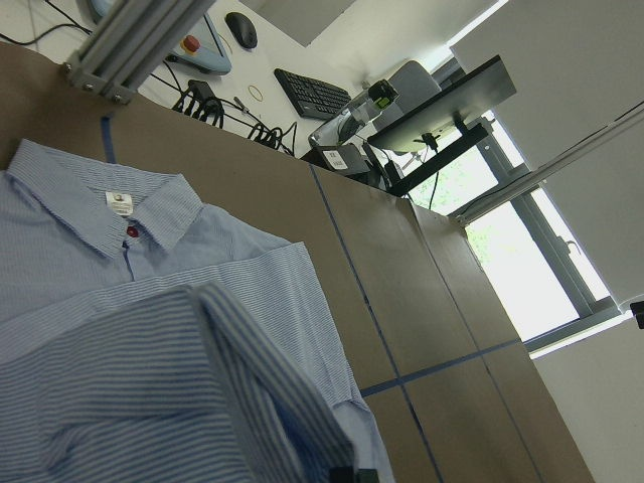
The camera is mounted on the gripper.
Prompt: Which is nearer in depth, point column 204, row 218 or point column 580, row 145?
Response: That's point column 204, row 218.

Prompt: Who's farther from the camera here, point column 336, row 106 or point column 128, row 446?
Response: I think point column 336, row 106.

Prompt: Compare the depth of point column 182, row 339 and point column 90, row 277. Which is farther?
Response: The more distant is point column 90, row 277.

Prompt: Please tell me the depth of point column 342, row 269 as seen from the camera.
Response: Estimated at 72.4 cm.

